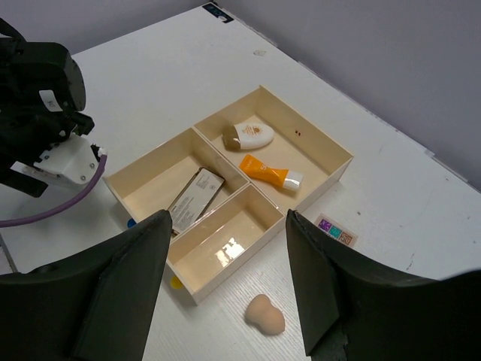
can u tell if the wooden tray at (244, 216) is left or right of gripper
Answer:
My answer: right.
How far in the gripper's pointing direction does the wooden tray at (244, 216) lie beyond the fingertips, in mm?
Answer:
About 190 millimetres, forward only.
